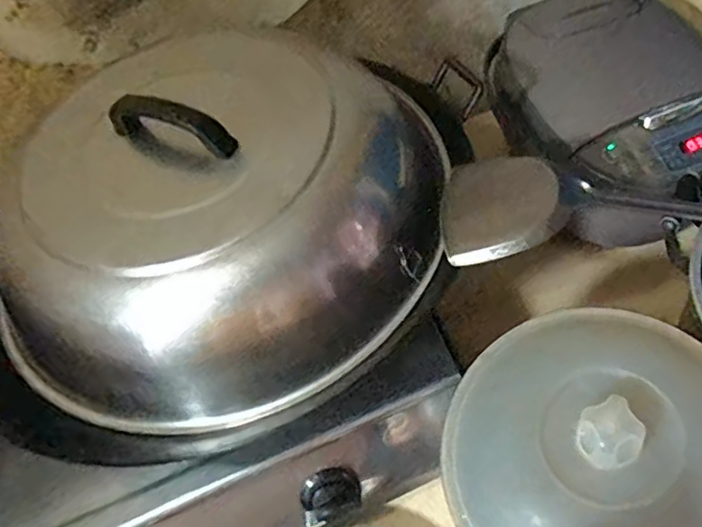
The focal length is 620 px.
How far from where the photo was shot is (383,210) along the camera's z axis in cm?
55.5

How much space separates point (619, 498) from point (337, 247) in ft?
1.001

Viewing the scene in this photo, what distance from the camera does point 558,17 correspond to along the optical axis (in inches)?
26.69

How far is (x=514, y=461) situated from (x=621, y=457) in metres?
0.076

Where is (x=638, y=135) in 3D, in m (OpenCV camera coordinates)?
(0.289, -0.127, 0.579)

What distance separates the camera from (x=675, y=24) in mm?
664

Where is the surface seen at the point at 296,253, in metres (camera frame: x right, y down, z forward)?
(-0.039, -0.008, 0.547)

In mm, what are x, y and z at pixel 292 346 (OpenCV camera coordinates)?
(-43, 72, 558)

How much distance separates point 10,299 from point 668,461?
511 millimetres

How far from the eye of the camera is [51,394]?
0.544 meters

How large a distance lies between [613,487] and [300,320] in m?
0.289

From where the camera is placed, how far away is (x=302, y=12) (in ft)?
2.499

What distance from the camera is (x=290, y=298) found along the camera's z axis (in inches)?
21.69

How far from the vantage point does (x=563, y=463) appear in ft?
1.402

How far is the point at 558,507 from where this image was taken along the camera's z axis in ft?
1.352

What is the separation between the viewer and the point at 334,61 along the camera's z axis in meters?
0.560

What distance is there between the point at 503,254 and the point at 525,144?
0.868 ft
